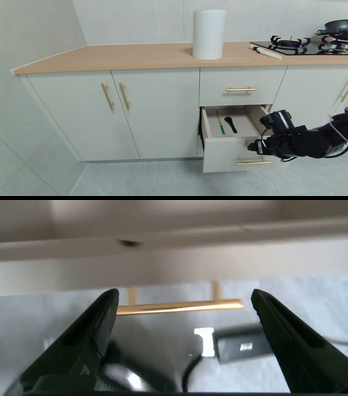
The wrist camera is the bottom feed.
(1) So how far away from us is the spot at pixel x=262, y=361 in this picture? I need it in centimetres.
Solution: Around 66.8 cm.
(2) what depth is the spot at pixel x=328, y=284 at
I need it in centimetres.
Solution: Close to 62.6 cm.
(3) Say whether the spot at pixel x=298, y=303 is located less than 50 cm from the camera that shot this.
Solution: no
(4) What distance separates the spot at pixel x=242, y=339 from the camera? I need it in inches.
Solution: Its depth is about 24.6 in.
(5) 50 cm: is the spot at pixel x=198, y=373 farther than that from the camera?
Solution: yes
